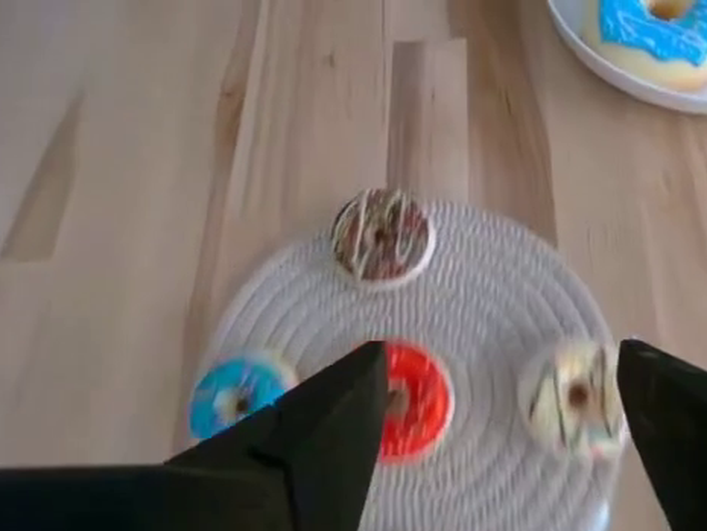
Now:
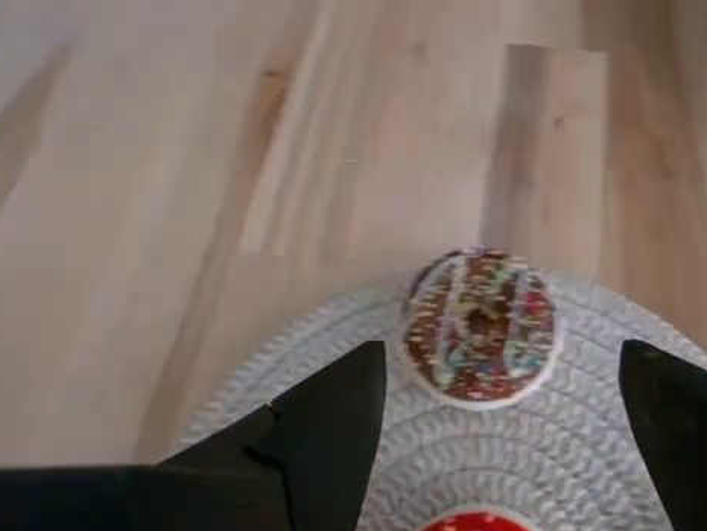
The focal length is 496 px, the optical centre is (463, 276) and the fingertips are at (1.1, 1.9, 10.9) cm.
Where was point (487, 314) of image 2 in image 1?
[385, 230]
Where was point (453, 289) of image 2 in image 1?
[361, 217]
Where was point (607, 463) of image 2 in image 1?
[474, 313]
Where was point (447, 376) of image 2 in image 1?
[361, 268]
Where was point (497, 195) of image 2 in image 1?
[395, 153]
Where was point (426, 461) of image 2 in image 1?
[361, 328]
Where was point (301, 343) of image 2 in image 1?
[273, 273]
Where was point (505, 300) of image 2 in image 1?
[393, 219]
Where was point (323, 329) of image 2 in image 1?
[286, 260]
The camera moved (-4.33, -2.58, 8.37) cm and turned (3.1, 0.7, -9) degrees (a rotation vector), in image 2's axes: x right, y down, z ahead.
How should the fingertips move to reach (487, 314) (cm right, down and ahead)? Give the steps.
Same point in image 1: (385, 230)
Lens distortion: small
With the camera's turn undone = (385, 230) rotated by (-3.1, -0.7, 9) degrees = (385, 245)
Shift in x = 385 − 487 = -102 px
Pixels from centre = 385 − 463 = -78 px
Depth = (focal length × move right − pixels from centre × move ahead) ÷ shift = (496 × (-4.33) − (-78) × 8.37) ÷ (-102) = (-2147.68 − (-652.86)) ÷ (-102) = -1494.82 ÷ (-102) = 14.7 cm
Right of the camera = (x − centre x) × depth ÷ focal length = (487 − 463) × 14.7 ÷ 496 = 0.7 cm
Down from the camera = (y − centre y) × depth ÷ focal length = (314 − 276) × 14.7 ÷ 496 = 1.1 cm
From the fingertips = (right, down, depth) − fingertips = (0.7, 1.1, 14.7) − (1.1, 1.9, 10.9) = (-0.4, -0.8, 3.8) cm
If I closed now, would that point be between the fingertips? no
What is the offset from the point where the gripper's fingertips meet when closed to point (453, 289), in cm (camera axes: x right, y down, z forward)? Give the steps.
Same point in image 1: (361, 217)
Lens distortion: small
With the camera's turn undone = (361, 217) rotated by (-3.1, -0.7, 9) degrees = (364, 228)
Shift in x = 364 − 453 = -89 px
Pixels from centre = 364 − 463 = -99 px
Depth = (focal length × move right − pixels from centre × move ahead) ÷ shift = (496 × (-4.33) − (-99) × 8.37) ÷ (-89) = (-2147.68 − (-828.63)) ÷ (-89) = -1319.05 ÷ (-89) = 14.8 cm
Right of the camera = (x − centre x) × depth ÷ focal length = (453 − 463) × 14.8 ÷ 496 = -0.3 cm
Down from the camera = (y − centre y) × depth ÷ focal length = (289 − 276) × 14.8 ÷ 496 = 0.4 cm
From the fingertips = (right, down, depth) − fingertips = (-0.3, 0.4, 14.8) − (1.1, 1.9, 10.9) = (-1.4, -1.5, 3.9) cm
If I closed now, would that point be between the fingertips? no
